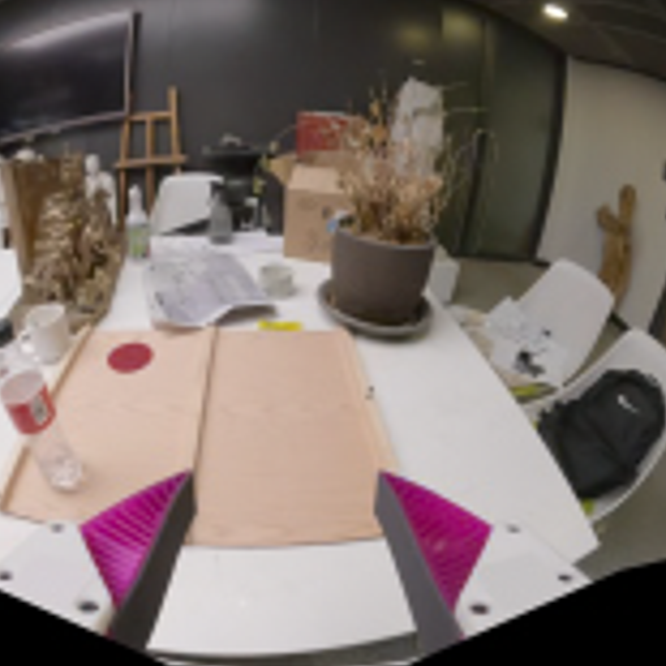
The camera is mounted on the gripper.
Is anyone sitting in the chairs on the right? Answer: No, nobody is.
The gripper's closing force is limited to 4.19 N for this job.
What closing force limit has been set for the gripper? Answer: The closing force limit is 4.19 N.
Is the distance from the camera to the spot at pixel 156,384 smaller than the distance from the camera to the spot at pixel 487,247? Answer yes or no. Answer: Yes.
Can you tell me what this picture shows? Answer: A gripper with two magenta-and-grey fingers faces a white table holding a wooden board, a bottle, cups, papers and a potted dried plant, with chairs around it.
